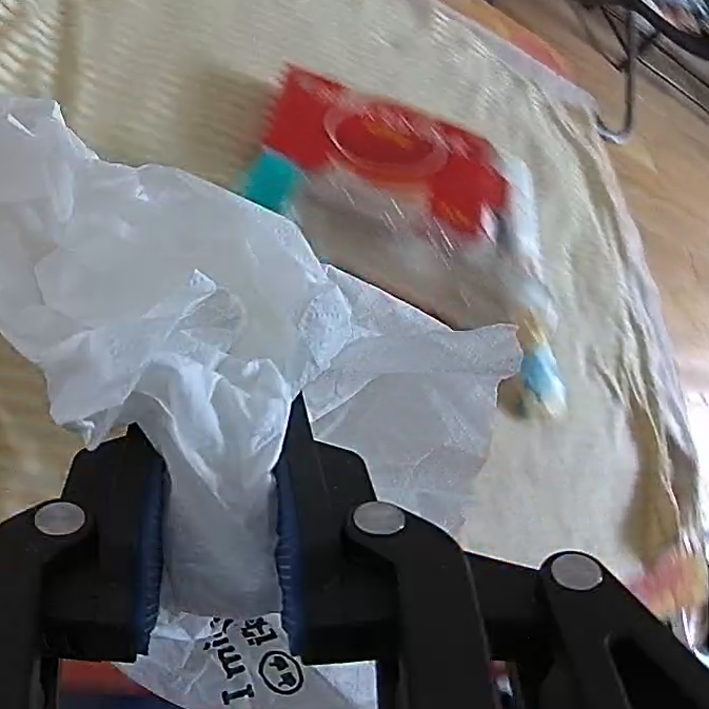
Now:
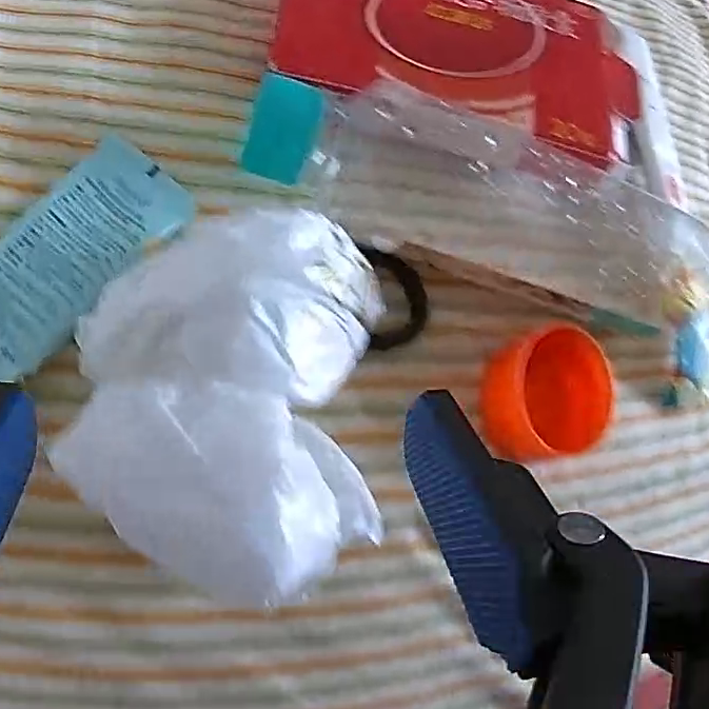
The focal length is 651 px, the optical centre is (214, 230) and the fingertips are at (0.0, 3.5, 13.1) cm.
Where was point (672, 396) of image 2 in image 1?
[520, 405]
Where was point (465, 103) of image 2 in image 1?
[385, 189]
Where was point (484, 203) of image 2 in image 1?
[391, 256]
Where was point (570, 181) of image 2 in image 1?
[450, 248]
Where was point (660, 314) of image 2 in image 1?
[511, 345]
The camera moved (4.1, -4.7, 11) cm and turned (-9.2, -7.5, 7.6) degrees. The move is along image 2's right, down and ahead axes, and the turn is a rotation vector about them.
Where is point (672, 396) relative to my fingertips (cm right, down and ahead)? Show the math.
Match in image 1: (520, 405)
Lens distortion: too large to triangulate
Depth ~ 21.6 cm
Right of the camera ~ 19.1 cm
Down from the camera ~ 7.0 cm
Offset = (right, down, depth) - fingertips = (19.1, 7.0, 21.6) - (0.0, 3.5, 13.1) = (19.1, 3.5, 8.5) cm
Would closing now pinch that exact spot? no
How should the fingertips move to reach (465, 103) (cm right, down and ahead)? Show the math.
Match in image 1: (385, 189)
Lens distortion: too large to triangulate
Depth ~ 21.0 cm
Right of the camera ~ 8.6 cm
Down from the camera ~ -4.4 cm
Offset = (right, down, depth) - fingertips = (8.6, -4.4, 21.0) - (0.0, 3.5, 13.1) = (8.6, -7.9, 7.9) cm
Would closing now pinch that exact spot? no
